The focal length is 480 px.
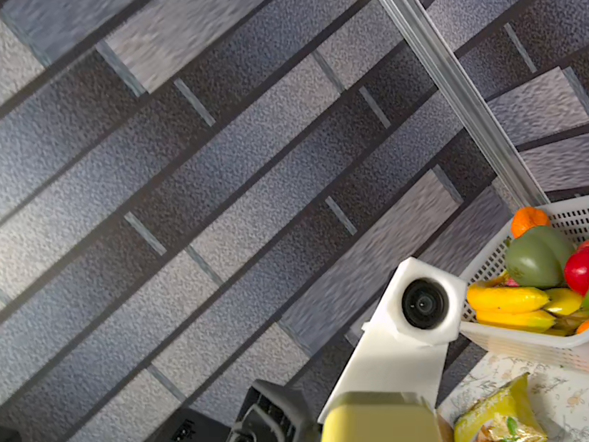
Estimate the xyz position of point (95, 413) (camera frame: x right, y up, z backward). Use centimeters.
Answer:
(-28.0, -26.3, -72.9)

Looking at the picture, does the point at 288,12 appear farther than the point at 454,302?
Yes

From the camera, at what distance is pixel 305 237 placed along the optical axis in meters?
0.774

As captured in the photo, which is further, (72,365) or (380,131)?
(380,131)

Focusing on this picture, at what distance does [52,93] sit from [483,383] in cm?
72.3

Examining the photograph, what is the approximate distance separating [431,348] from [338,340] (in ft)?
1.936

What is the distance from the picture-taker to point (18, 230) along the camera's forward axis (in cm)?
71.9

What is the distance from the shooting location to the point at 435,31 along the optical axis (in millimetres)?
778

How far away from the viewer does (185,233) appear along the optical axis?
29.43 inches

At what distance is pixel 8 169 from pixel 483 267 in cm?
71.0

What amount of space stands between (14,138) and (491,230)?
2.402 feet

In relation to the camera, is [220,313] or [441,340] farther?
[220,313]

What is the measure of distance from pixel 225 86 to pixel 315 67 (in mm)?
140

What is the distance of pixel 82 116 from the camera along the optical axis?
2.397 ft

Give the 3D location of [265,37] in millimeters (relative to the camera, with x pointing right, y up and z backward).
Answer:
(-35, 253, -770)

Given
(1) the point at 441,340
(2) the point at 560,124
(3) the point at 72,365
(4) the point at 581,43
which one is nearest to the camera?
(1) the point at 441,340

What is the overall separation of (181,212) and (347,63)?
0.336m

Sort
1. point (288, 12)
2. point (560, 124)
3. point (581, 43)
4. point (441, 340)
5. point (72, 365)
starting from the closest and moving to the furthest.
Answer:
point (441, 340), point (581, 43), point (560, 124), point (72, 365), point (288, 12)

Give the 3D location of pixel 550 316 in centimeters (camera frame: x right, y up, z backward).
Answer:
(34.0, -11.7, -57.9)

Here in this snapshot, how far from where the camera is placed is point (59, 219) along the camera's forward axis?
725 mm

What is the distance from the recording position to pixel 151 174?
2.433ft

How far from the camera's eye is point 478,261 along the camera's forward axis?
78.2cm

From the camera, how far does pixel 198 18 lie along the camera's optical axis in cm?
75.6
